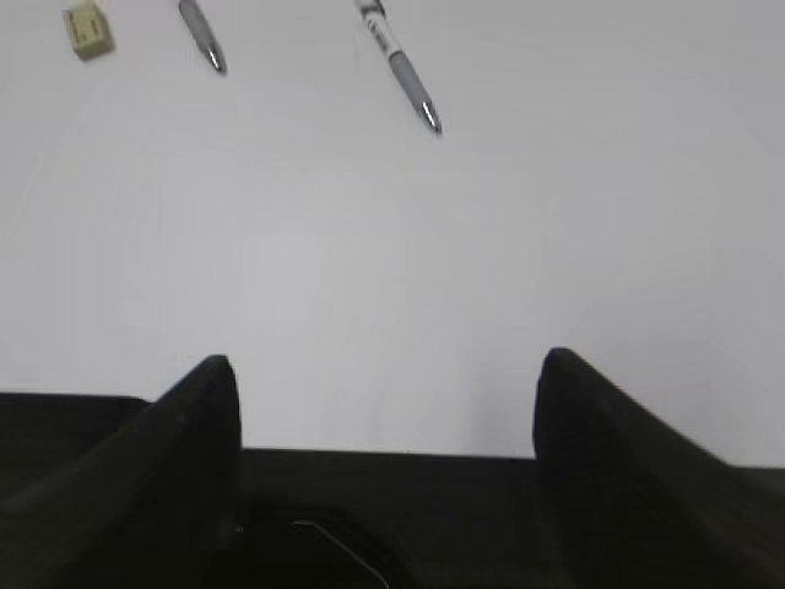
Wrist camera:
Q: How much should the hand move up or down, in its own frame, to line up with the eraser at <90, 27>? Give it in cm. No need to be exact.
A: 6 centimetres up.
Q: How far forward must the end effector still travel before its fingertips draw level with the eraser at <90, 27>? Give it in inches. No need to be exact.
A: 12 inches.
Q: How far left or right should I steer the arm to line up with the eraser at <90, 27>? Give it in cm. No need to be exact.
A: 18 centimetres to the left.
